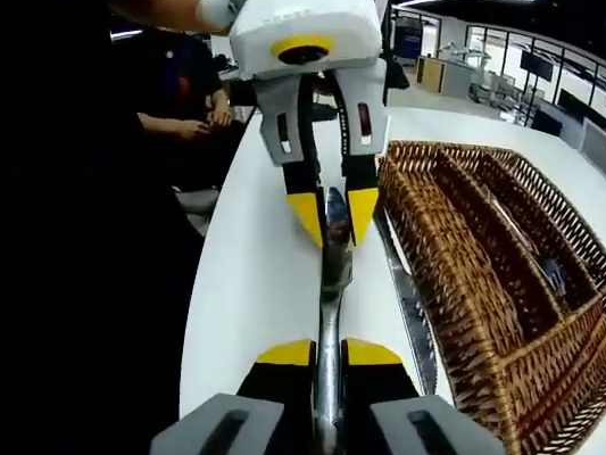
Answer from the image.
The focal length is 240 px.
Prompt: Kindly provide the distance between point (291, 228) and point (235, 250). Use cm.
Response: The vector from point (291, 228) to point (235, 250) has a length of 6.0 centimeters.

Prompt: Is point (368, 46) less than 20 centimeters from the camera? Return a boolean.
Response: True

Prompt: Who's farther from the camera here, point (235, 250) or point (266, 193)?
Response: Comparing how far point (235, 250) and point (266, 193) are from the camera, the farther is point (266, 193).

